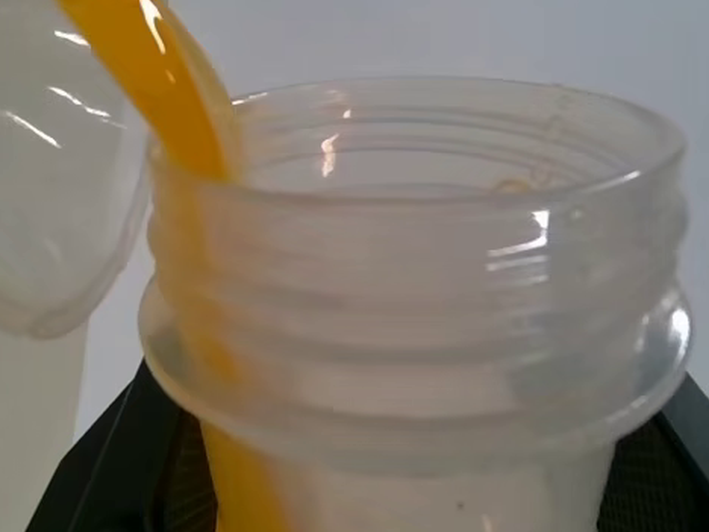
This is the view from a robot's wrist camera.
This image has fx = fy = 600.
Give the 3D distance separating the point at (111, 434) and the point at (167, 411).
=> 0.3 inches
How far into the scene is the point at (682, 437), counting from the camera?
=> 2.7 inches
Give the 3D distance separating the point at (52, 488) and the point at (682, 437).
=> 2.8 inches
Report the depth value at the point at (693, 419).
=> 2.8 inches
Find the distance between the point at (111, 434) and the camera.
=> 2.6 inches
